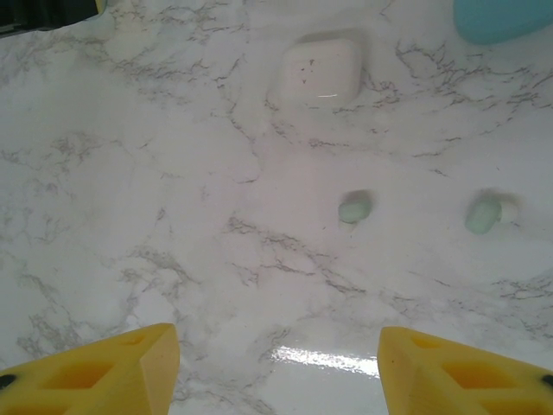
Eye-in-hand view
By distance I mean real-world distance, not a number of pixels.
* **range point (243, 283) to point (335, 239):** 91 millimeters.
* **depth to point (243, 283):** 288 millimeters.
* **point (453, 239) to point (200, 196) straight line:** 204 millimeters.
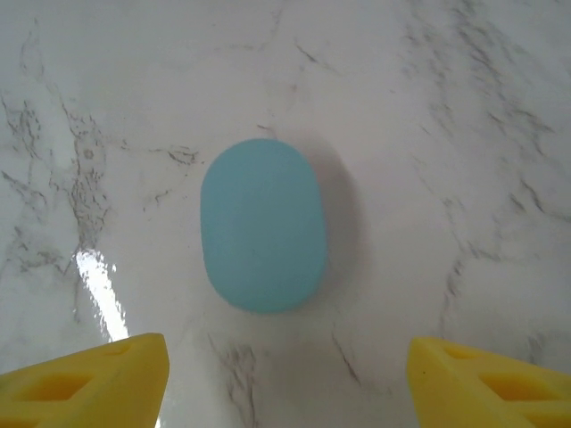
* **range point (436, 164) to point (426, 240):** 31 millimeters.
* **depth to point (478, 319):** 122 millimeters.
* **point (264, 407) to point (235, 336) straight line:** 26 millimeters.
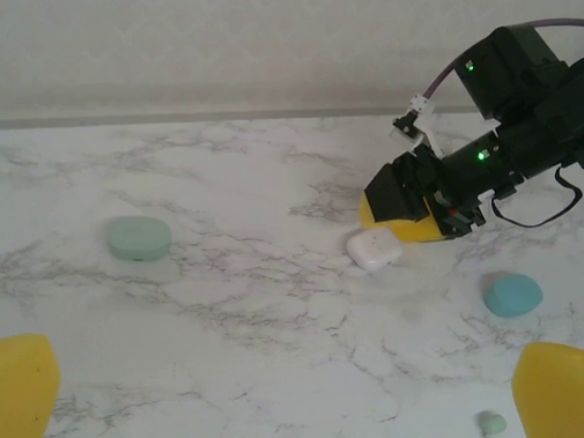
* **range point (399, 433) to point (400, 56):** 505 millimeters.
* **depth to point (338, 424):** 373 millimeters.
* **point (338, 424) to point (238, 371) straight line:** 94 millimeters.
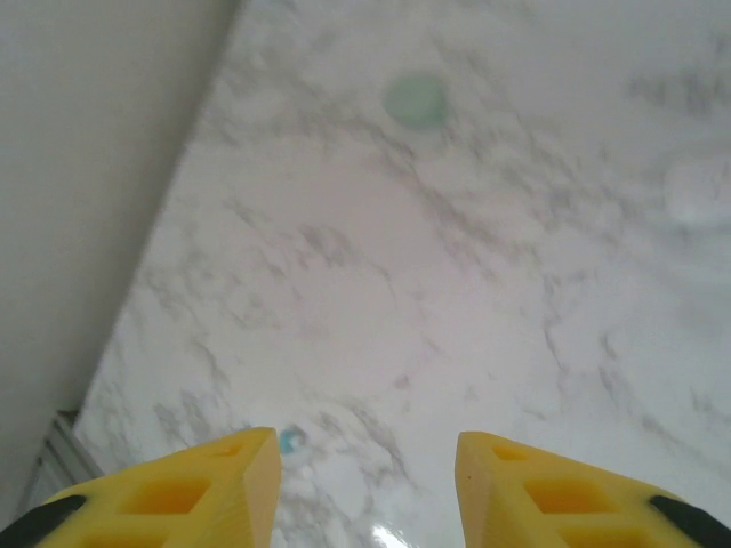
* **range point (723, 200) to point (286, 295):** 357 millimeters.
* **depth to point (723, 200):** 253 millimeters.
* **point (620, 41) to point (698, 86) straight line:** 68 millimeters.
